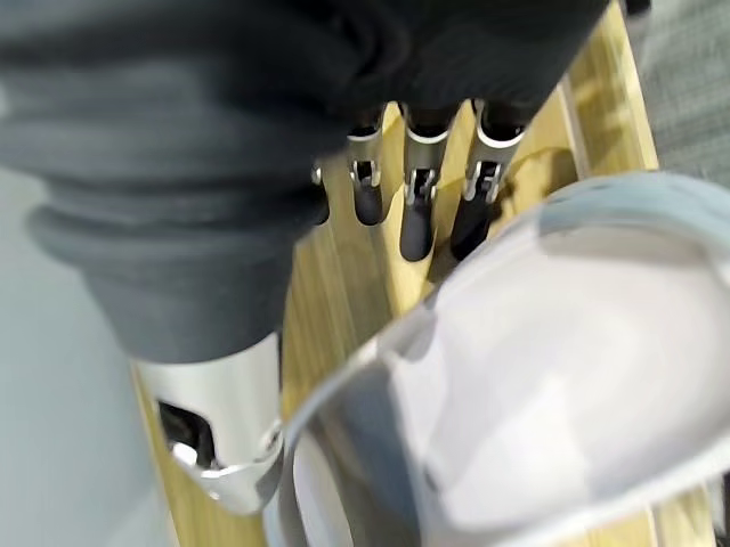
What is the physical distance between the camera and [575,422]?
11.3 centimetres

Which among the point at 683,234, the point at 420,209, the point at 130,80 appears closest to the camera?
the point at 130,80

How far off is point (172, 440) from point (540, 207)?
4.77 inches

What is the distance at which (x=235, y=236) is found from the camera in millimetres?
50

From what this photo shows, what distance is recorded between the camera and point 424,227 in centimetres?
14.9

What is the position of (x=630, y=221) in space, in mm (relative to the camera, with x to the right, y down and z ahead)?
(76, -19, 98)

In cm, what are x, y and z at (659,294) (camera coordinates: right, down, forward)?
(8.7, 0.1, 10.1)

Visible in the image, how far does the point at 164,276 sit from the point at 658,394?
12.7 centimetres

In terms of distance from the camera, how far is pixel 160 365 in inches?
2.47

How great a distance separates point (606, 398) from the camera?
4.27 inches

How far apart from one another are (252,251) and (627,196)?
0.337 ft

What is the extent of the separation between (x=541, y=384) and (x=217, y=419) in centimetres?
10.2

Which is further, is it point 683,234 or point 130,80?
point 683,234

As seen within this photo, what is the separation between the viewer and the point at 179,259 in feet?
0.165

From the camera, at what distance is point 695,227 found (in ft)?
0.301

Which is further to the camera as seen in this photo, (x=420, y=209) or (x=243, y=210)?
(x=420, y=209)

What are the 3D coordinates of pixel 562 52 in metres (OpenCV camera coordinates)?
(0.037, -0.042, 0.063)

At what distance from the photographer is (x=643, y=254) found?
0.327 ft

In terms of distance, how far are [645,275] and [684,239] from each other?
0.042 ft

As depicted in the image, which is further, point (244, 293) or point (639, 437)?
point (639, 437)

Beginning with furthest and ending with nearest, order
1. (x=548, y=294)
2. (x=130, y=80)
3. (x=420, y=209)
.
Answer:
(x=420, y=209), (x=548, y=294), (x=130, y=80)

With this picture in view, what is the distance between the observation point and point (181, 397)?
0.066 metres
